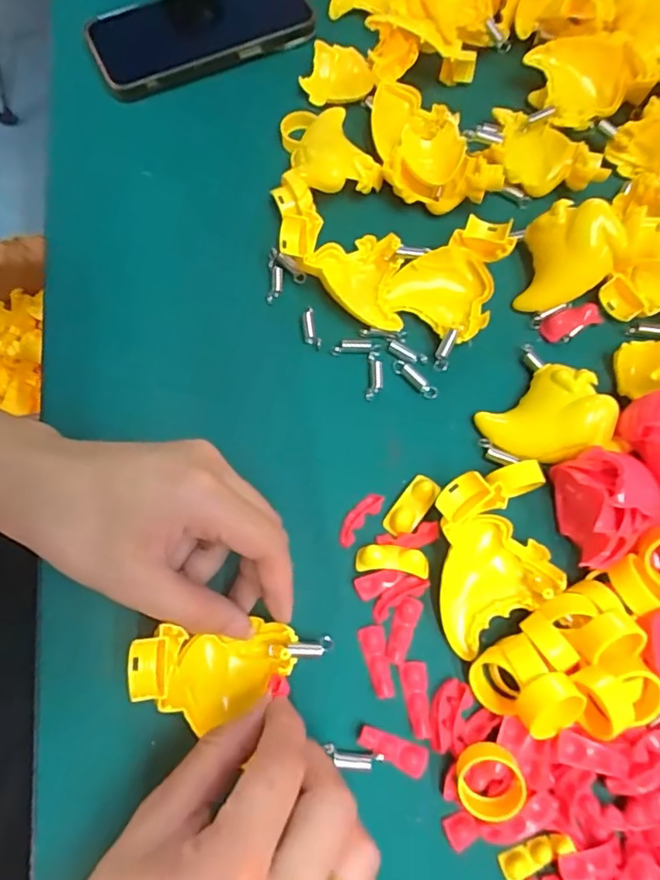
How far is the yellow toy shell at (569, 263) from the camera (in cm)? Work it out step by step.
Edges: (561, 199), (561, 305)
Real size ≈ 5.6 cm
Apparent size = 305 - 199 = 106 px
Focal length ≈ 570 px
Distance from the camera = focal length × real size / apparent size = 570 × 5.6 / 106 = 30.1 cm
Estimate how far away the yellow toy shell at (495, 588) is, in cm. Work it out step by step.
Edges: (443, 632), (549, 552)
Real size ≈ 5.8 cm
Apparent size = √((549 - 443)² + (632 - 552)²) = 133 px
Distance from the camera = focal length × real size / apparent size = 570 × 5.8 / 133 = 24.9 cm
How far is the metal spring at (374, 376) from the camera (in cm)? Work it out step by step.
Edges: (374, 353), (372, 398)
Real size ≈ 2.4 cm
Apparent size = √((374 - 372)² + (398 - 353)²) = 45 px
Distance from the camera = focal length × real size / apparent size = 570 × 2.4 / 45 = 30.4 cm
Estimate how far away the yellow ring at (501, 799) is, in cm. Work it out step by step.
Edges: (491, 742), (491, 823)
Real size ≈ 3.2 cm
Apparent size = 823 - 742 = 81 px
Distance from the camera = focal length × real size / apparent size = 570 × 3.2 / 81 = 22.5 cm
